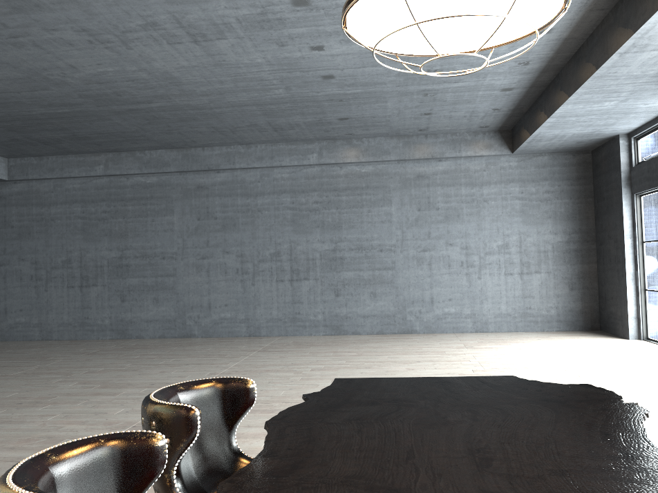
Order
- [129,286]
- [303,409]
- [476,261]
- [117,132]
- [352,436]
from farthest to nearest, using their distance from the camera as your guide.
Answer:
[129,286] > [476,261] > [117,132] > [303,409] > [352,436]

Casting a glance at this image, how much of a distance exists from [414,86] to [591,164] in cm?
545

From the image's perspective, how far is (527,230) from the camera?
13.2 meters

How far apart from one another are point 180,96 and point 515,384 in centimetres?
831

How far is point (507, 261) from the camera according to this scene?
13.2 m

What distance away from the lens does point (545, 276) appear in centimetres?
1313

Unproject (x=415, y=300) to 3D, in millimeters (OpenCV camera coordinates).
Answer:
(1881, 1172, 13427)

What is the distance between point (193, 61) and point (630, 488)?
784 centimetres

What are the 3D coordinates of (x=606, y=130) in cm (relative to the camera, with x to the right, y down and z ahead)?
(501, -209, 1113)

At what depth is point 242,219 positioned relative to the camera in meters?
13.9

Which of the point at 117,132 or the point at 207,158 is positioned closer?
the point at 117,132

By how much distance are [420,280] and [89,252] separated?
25.2 ft

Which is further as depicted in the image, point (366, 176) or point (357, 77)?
point (366, 176)

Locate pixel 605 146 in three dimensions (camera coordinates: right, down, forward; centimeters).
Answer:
(549, -199, 1223)

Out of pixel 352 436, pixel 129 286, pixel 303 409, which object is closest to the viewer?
pixel 352 436

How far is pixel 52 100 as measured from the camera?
9.82 m

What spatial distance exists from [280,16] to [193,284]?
8288mm

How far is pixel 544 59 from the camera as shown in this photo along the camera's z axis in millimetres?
8659

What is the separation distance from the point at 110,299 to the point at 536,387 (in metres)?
13.0

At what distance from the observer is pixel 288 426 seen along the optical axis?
2190mm

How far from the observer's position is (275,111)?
1099cm

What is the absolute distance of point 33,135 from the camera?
481 inches

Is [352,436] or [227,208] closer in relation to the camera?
[352,436]
